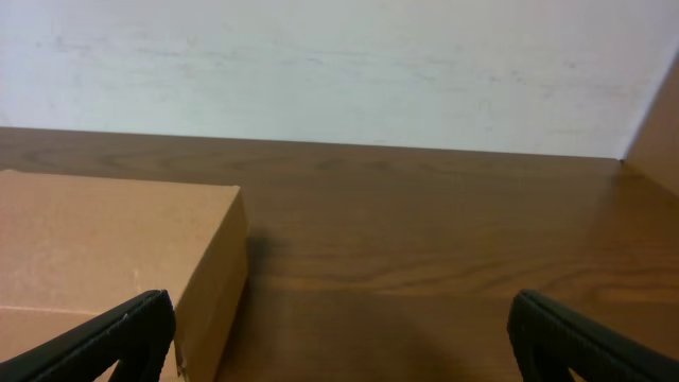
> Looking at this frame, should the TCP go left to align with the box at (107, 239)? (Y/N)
Y.
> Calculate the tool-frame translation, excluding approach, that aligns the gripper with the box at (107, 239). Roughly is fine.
Left 0.14 m; down 0.04 m.
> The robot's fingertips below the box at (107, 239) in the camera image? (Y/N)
Y.
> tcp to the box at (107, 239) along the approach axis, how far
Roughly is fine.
0.10 m.
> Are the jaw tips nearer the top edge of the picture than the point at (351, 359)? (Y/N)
Y.
